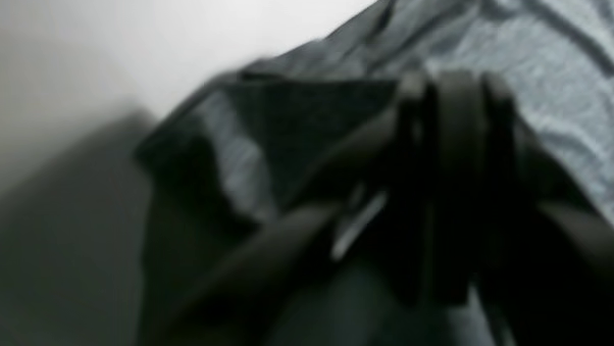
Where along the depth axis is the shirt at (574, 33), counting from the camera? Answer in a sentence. The camera is 35.3 cm from the shirt at (574, 33).
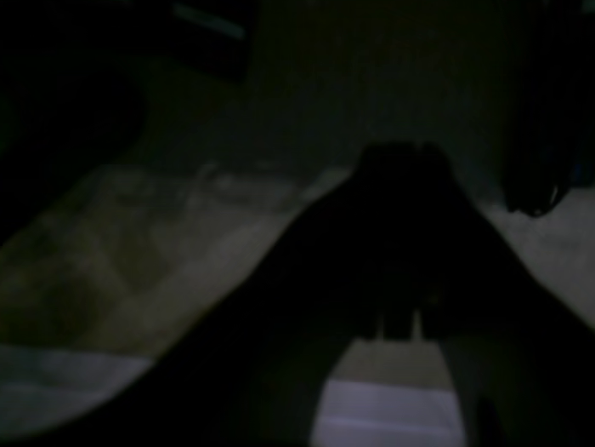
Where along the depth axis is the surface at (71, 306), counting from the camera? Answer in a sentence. The camera is 102.7 cm from the surface at (71, 306).
